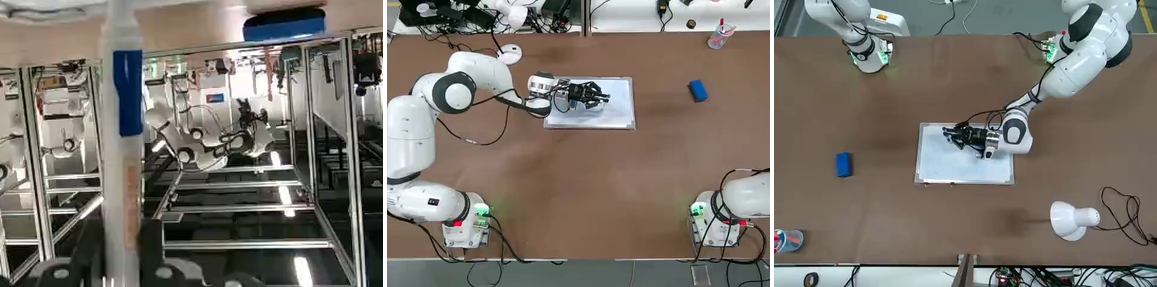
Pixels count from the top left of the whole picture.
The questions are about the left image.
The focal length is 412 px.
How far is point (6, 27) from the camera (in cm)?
41.4
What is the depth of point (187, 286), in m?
0.10
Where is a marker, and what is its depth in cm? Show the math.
Position in the image: (121, 163)
Endpoints: (102, 147), (142, 147)
Apparent size = 142 - 102 = 40 px
Physical size ≈ 1.2 cm
Distance = focal length × physical size / apparent size = 412 × 1.2 / 40 = 12.4 cm
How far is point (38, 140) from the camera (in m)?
1.53
